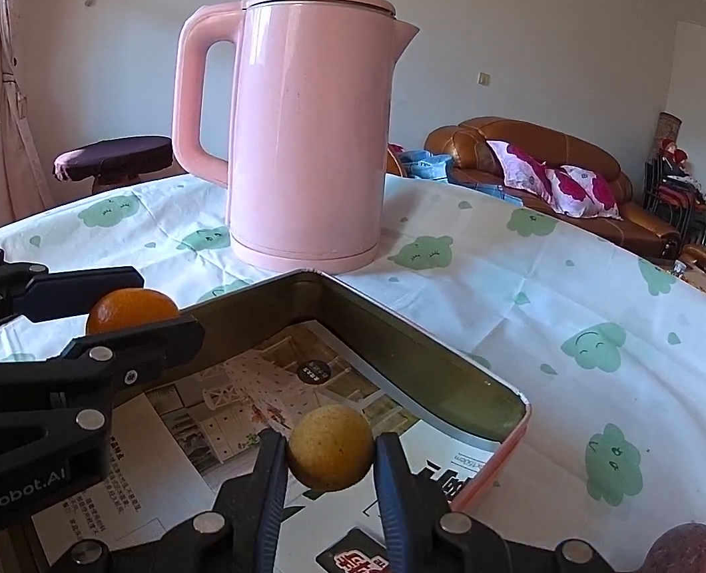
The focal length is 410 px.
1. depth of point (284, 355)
It's about 23.2 centimetres away.
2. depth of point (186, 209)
It's about 40.5 centimetres away.
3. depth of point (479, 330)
It's about 28.3 centimetres away.
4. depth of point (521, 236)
It's about 35.8 centimetres away.
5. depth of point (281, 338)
It's about 24.2 centimetres away.
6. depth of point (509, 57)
It's about 248.7 centimetres away.
